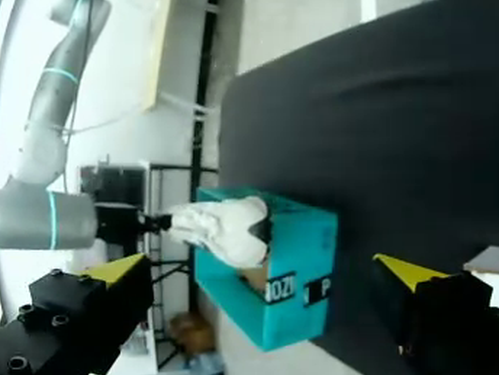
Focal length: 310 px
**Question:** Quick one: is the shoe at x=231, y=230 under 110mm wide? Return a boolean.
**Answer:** true

